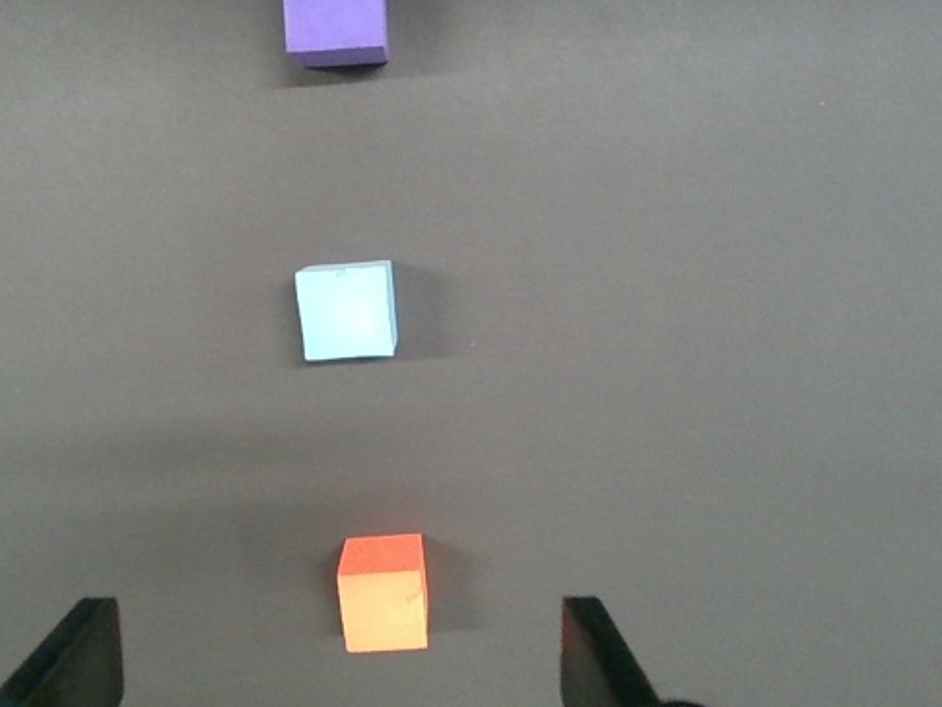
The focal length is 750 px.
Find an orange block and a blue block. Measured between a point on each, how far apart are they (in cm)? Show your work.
Orange block: pixel (381, 573), depth ≈ 54.4 cm
Blue block: pixel (346, 307), depth ≈ 49.2 cm
Offset in the image plane ≈ 19.1 cm
Depth offset = 54.4 − 49.2 = 5.2 cm
Total distance = √(offset in the image plane² + depth offset²) = √(19.1² + 5.2²) = 19.8 cm
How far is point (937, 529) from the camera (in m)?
0.559
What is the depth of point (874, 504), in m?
0.559
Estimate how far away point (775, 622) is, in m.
0.584
